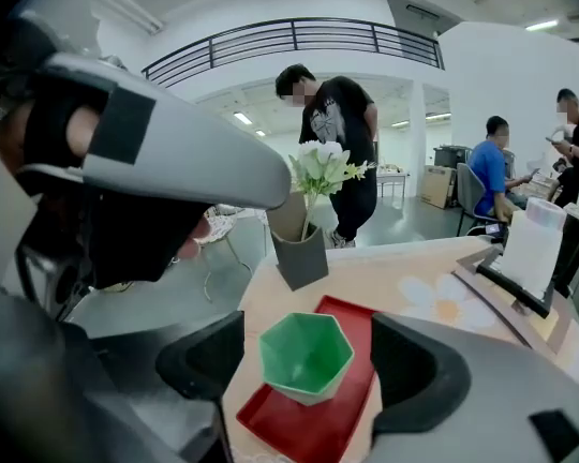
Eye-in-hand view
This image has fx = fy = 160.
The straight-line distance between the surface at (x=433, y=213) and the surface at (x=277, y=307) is 267.0 centimetres.
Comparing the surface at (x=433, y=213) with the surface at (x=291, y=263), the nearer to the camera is the surface at (x=291, y=263).
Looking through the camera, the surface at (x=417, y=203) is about 231.2 centimetres away.
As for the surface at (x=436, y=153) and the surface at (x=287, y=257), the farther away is the surface at (x=436, y=153).
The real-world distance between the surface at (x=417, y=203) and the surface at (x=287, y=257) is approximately 308.7 centimetres.
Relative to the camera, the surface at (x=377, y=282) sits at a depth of 25.7 centimetres.
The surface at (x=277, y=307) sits 25.2 centimetres from the camera.
